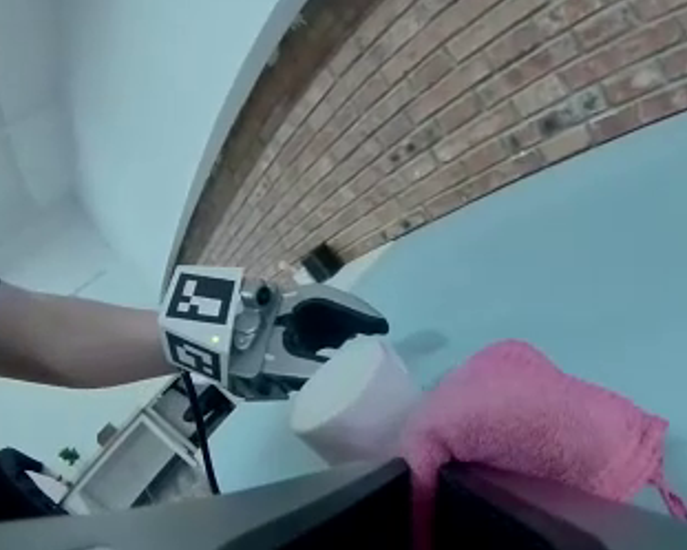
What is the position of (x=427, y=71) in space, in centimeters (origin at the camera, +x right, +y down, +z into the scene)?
(16.3, -45.0, 66.2)

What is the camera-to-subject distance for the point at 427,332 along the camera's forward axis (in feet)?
1.249

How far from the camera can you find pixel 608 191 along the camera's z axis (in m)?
0.346

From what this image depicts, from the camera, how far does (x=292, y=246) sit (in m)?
1.408

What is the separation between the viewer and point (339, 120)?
2.928 ft

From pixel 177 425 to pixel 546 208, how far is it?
3710 mm

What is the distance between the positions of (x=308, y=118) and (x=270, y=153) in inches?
9.68

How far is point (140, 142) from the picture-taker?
1.460 metres

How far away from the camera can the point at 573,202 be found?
394 mm

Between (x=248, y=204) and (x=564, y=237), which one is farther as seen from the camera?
(x=248, y=204)

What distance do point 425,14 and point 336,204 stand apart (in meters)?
0.620

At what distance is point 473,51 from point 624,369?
0.669 meters

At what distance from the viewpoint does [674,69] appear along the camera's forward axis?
34.0 cm

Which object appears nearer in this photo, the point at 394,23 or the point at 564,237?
the point at 564,237

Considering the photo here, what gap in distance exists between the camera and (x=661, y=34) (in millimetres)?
327

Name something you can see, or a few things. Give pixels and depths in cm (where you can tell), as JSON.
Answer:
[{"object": "mug", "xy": [358, 403], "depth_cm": 19.3}, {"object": "cloth", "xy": [544, 411]}]

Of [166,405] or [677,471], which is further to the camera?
[166,405]

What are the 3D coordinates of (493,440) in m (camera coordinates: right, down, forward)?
(0.043, 0.049, 0.084)
